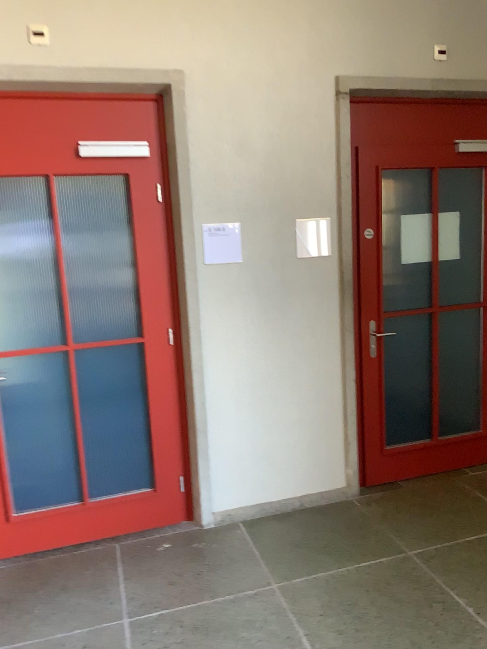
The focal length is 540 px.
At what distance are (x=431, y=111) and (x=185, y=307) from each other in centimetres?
191

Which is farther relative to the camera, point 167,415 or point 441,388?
point 441,388

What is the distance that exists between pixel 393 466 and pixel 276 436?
34.8 inches

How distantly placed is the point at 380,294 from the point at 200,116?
149 cm

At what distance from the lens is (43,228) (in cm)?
281

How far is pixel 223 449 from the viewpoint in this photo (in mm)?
3105

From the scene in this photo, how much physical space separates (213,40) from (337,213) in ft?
3.71

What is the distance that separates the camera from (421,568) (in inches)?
102

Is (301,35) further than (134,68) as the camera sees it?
Yes

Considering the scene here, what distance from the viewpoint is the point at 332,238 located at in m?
3.12

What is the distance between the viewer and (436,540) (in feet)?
9.24

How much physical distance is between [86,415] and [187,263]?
0.98 meters

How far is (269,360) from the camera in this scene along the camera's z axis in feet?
10.2

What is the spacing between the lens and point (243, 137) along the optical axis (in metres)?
2.90

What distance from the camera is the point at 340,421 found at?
130 inches

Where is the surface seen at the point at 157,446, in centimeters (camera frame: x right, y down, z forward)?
(-48, 73, 305)

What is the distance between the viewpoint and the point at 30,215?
3596 mm

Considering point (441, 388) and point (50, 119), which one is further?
point (441, 388)

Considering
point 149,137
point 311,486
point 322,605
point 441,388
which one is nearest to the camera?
point 322,605

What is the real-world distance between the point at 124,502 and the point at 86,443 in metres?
0.42

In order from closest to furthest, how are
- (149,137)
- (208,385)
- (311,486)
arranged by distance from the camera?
(149,137) < (208,385) < (311,486)

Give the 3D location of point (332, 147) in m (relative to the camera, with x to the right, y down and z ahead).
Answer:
(0.51, -0.96, 3.05)

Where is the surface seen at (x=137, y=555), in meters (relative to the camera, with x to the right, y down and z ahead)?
(-0.55, 1.24, 2.82)
